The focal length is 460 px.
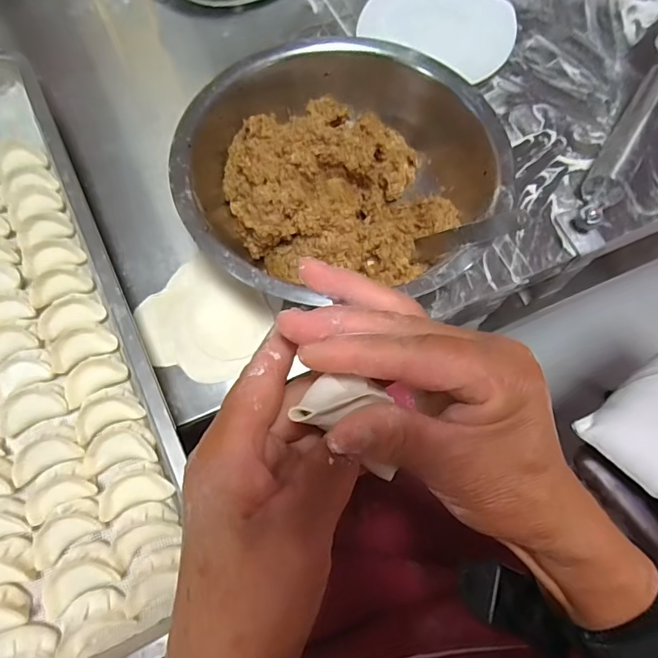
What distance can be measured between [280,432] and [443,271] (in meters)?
0.203

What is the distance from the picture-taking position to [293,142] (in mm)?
390

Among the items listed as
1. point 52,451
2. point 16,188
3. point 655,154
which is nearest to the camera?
point 52,451

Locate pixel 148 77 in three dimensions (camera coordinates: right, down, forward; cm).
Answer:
(-22.0, -30.6, 56.1)

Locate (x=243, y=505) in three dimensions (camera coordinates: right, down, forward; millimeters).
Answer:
(-31, 63, 165)

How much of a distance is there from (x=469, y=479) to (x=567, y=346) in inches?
47.40

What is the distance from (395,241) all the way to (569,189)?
0.216m

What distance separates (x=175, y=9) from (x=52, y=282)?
412 mm

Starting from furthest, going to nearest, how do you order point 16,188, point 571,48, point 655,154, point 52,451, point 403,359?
point 571,48 > point 655,154 > point 16,188 > point 52,451 > point 403,359

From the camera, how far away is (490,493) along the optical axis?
183 mm

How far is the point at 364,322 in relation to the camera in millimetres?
191

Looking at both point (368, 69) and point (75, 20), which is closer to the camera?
point (368, 69)

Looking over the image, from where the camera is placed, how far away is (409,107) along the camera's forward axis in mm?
465

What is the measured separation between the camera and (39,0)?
585mm

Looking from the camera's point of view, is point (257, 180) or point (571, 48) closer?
point (257, 180)

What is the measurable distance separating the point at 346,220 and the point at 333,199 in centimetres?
4.3

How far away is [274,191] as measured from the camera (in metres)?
0.376

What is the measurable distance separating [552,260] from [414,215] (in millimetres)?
146

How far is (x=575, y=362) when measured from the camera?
123.5cm

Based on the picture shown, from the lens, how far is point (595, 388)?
3.251ft

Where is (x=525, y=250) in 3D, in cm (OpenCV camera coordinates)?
(19.6, -7.8, 45.8)

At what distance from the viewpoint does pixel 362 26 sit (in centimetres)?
55.6

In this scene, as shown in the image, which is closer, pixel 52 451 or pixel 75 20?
pixel 52 451
